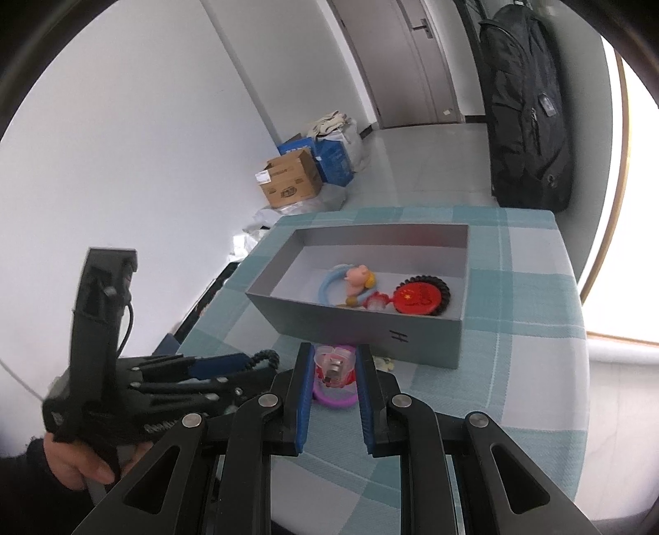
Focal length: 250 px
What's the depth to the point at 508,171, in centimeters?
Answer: 36.9
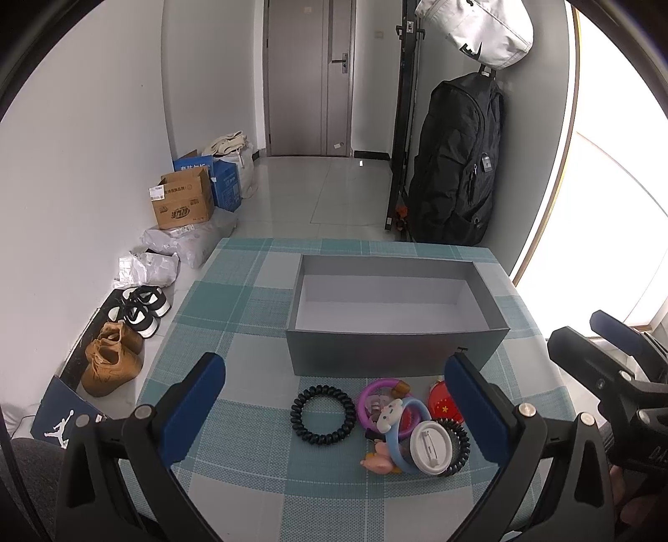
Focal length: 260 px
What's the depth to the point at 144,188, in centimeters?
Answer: 87.4
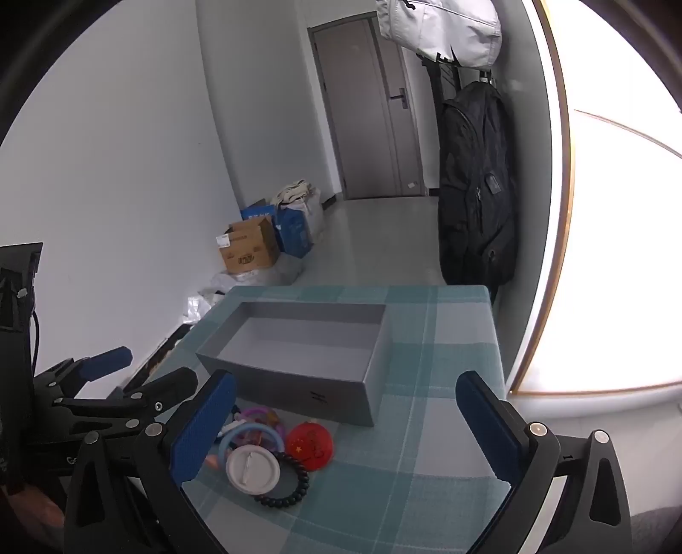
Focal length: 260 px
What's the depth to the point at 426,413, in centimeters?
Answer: 20.7
